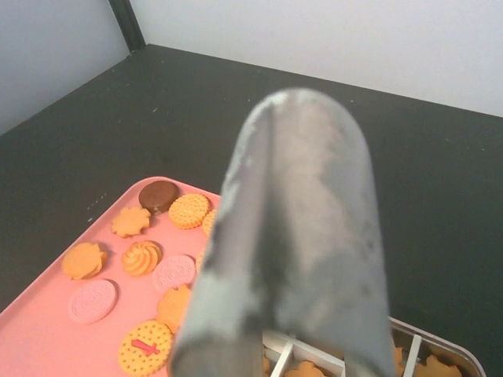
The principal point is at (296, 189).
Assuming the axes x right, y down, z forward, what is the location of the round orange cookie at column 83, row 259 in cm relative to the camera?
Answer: (-22.2, 7.3, 35.2)
